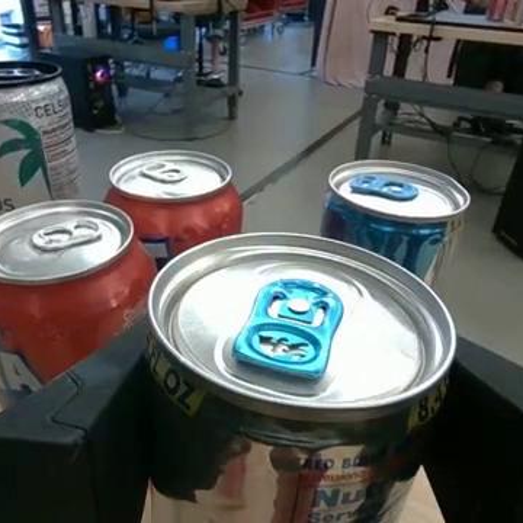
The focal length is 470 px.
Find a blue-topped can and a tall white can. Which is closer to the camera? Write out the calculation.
Blue-topped can: at (395, 211), depth ~ 16.2 cm
Tall white can: at (10, 124), depth ~ 21.2 cm
Depths: 16.2 < 21.2
Closer to the camera: blue-topped can
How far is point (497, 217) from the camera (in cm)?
218.3
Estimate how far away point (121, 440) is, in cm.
7.0
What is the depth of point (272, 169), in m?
2.824
